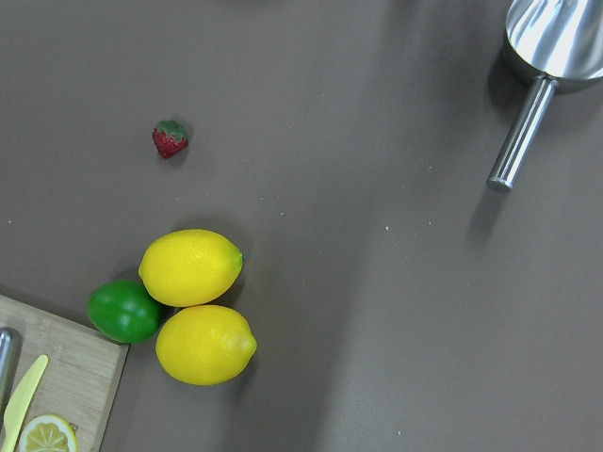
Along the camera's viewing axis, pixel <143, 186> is 43.6 centimeters out.
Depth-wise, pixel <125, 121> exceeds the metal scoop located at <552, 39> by 9.2 centimeters.
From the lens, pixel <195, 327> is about 35.4 centimeters away.
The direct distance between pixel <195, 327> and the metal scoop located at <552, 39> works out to 37.5 centimeters.
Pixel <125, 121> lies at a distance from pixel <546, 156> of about 40.0 centimeters.
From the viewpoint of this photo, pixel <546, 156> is 37.1 centimeters away.
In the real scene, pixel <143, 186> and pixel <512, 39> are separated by 35.4 centimeters, point to point.
